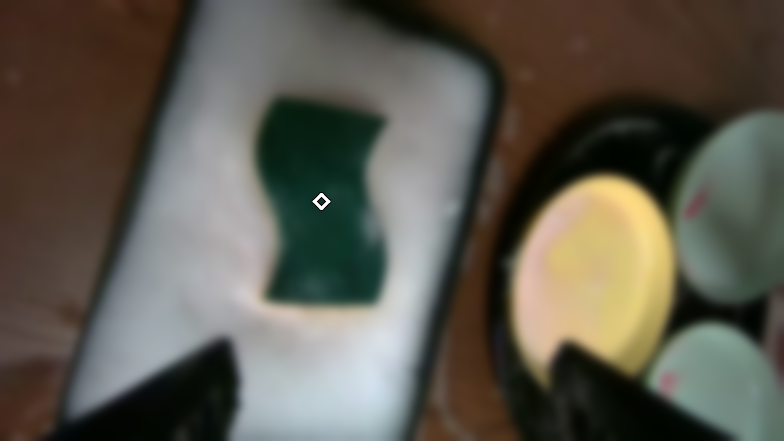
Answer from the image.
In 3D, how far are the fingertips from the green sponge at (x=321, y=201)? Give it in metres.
Around 0.141 metres to the green sponge at (x=321, y=201).

